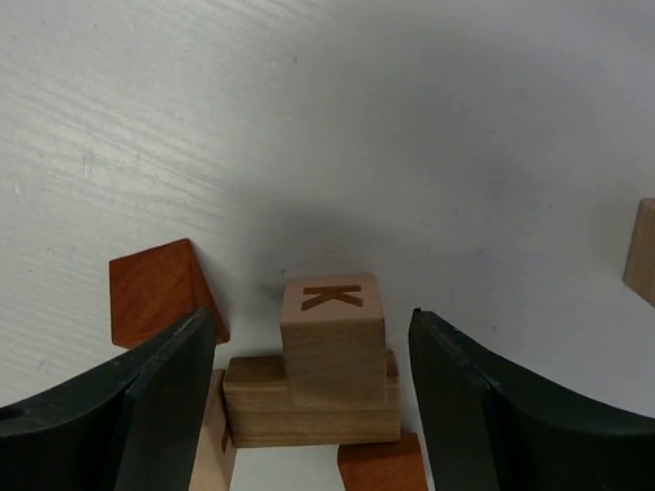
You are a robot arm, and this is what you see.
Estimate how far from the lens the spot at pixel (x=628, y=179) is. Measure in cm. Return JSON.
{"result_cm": 15.9}

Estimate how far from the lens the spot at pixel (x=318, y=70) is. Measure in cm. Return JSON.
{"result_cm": 14.5}

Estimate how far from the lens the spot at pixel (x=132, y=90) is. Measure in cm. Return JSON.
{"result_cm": 14.7}

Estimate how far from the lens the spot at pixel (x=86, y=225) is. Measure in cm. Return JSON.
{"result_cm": 16.2}

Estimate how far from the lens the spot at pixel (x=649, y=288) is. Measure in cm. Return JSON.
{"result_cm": 15.8}

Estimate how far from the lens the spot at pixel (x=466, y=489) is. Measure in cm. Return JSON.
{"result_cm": 9.6}

